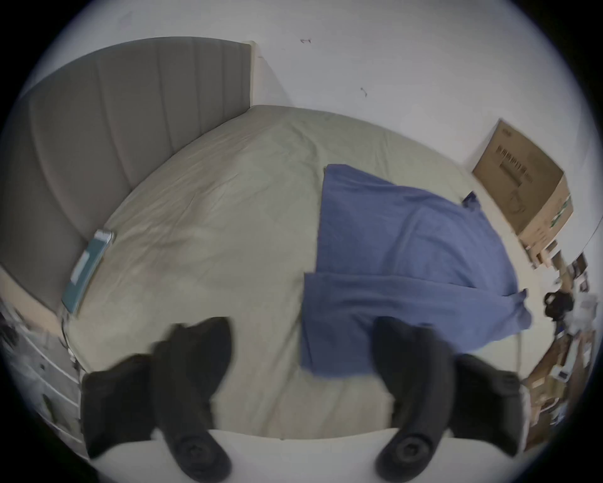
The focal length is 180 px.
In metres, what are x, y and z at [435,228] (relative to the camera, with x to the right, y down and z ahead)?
(0.278, -0.029, 0.304)

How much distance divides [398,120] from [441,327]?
101.7 centimetres

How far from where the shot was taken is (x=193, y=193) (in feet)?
0.92

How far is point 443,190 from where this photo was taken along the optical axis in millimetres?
440

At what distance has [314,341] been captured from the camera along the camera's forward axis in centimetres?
17.0

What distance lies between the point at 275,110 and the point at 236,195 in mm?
691

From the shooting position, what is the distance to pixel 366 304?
0.659ft

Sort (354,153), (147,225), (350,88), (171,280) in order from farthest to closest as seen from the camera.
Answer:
(350,88) > (354,153) > (147,225) > (171,280)

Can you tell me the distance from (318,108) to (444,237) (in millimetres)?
882

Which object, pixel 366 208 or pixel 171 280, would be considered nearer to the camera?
pixel 171 280

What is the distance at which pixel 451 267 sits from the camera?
0.833 feet

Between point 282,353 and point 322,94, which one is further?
point 322,94

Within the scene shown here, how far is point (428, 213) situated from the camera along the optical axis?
1.081 ft

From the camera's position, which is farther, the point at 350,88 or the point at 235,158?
the point at 350,88

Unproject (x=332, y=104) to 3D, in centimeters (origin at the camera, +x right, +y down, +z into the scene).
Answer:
(16.0, -72.6, 75.5)

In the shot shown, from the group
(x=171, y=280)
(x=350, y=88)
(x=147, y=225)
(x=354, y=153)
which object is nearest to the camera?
(x=171, y=280)

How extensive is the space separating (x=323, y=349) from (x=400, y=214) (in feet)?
0.91

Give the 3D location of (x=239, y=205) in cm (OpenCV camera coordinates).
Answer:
(-10.1, -6.0, 27.3)

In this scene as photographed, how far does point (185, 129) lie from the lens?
38.0 centimetres

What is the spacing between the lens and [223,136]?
1.475ft

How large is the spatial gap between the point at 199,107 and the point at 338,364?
0.70 meters

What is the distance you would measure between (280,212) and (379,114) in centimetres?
91.4

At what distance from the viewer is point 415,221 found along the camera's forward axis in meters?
0.30
